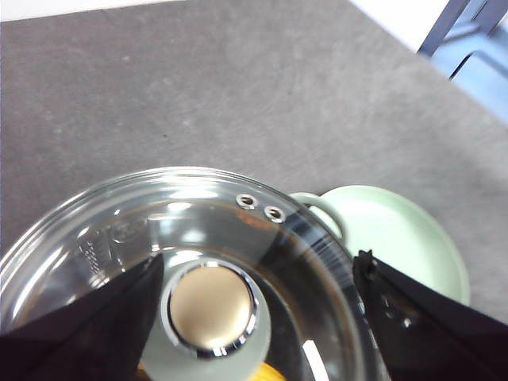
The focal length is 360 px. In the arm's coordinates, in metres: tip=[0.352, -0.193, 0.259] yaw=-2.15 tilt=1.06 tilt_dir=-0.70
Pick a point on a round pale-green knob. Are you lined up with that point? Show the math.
Round pale-green knob: pixel (210, 308)
Spot straight below the gripper: (237, 314)
Offset right in the image: about -0.013 m
Offset up in the image: about 0.002 m
Image right, in the arm's axes = (cos(yaw), sin(yaw)) = (cos(-2.15), sin(-2.15)) = (-0.547, -0.837)
Image up, in the arm's axes = (-sin(yaw), cos(yaw)) = (0.837, -0.547)
Move = offset right * image right + offset up * image up = -0.013 * (-0.547, -0.837) + 0.002 * (0.837, -0.547) = (0.009, 0.010) m
Target = tip + move = (0.352, -0.193) + (0.009, 0.010) = (0.361, -0.183) m
Length of the move = sqrt(0.009^2 + 0.010^2) = 0.013 m
Lined up (within 0.02 m)? 0.013 < 0.02, so yes
